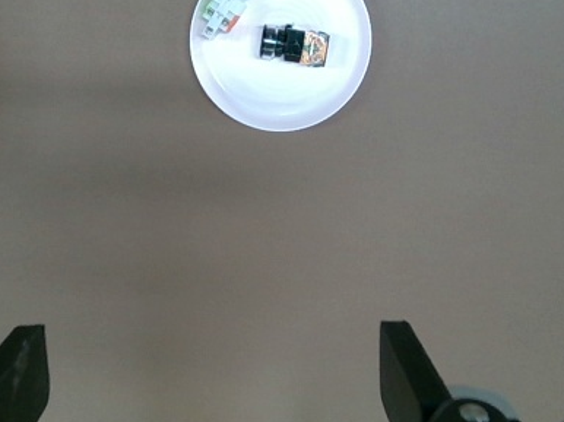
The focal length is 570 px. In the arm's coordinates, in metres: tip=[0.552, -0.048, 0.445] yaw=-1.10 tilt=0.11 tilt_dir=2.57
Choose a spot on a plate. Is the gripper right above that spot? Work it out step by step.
Plate: pixel (271, 95)
Going straight down, the gripper lands at: (275, 112)
Gap right in the image ≈ -0.005 m
Gap up in the image ≈ 0.018 m
Image right, in the arm's axes = (cos(yaw), sin(yaw)) = (cos(-1.10), sin(-1.10)) = (0.454, -0.891)
Image up, in the arm's axes = (-sin(yaw), cos(yaw)) = (0.891, 0.454)
Move = gap right × image right + gap up × image up = -0.005 × (0.454, -0.891) + 0.018 × (0.891, 0.454) = (0.014, 0.013) m
Goal = tip + move = (0.552, -0.048) + (0.014, 0.013) = (0.566, -0.035) m
Length of the move = √(0.014² + 0.013²) = 0.019 m
Lined up (within 0.02 m)? 0.019 < 0.02, so yes
